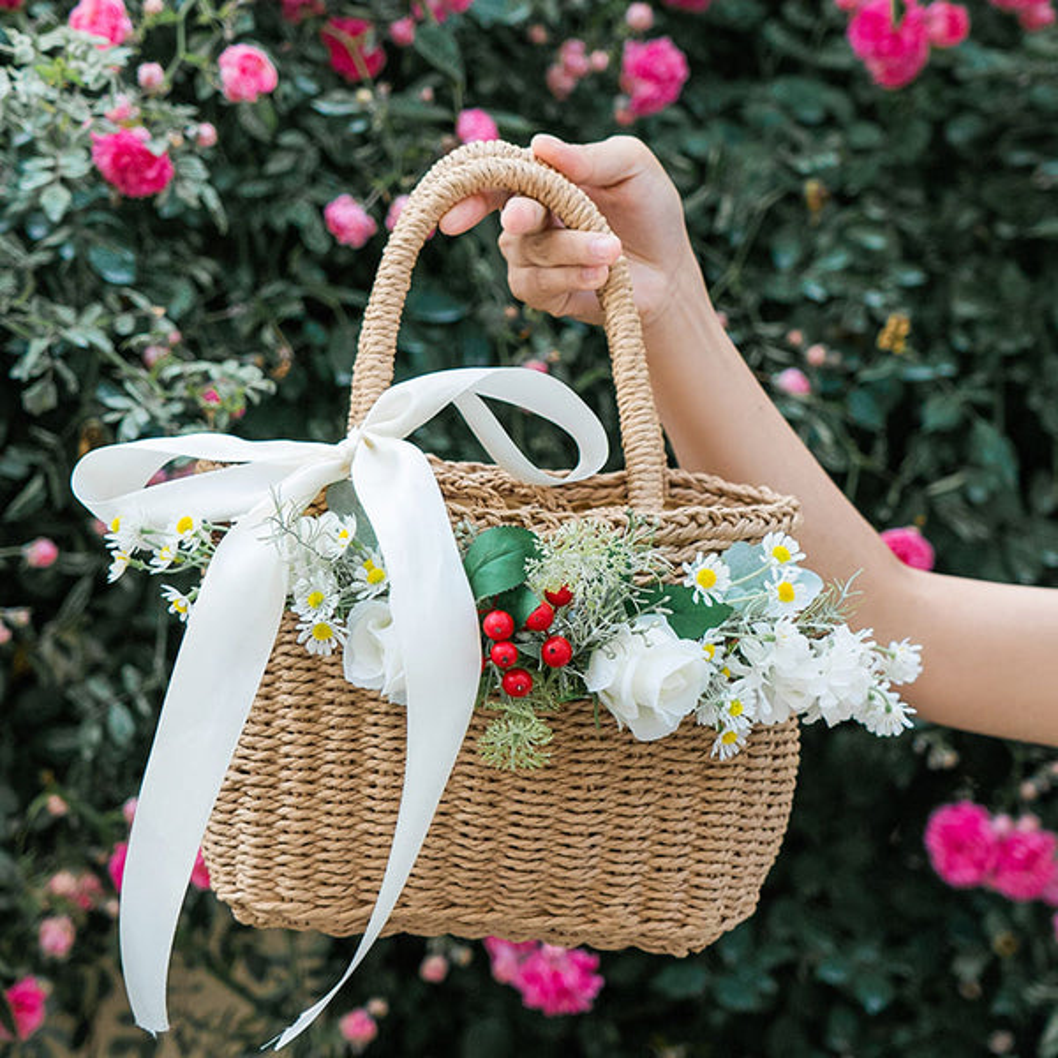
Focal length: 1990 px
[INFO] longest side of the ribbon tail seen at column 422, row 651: 23.9 centimetres.
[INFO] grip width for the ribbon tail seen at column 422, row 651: 3.2 centimetres.
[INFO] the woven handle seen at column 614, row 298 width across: 14.5 centimetres.
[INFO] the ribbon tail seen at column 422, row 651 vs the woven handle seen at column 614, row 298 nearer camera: The ribbon tail.
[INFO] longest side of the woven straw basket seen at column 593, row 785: 32.9 centimetres.
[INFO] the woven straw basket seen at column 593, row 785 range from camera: 86.0 centimetres.
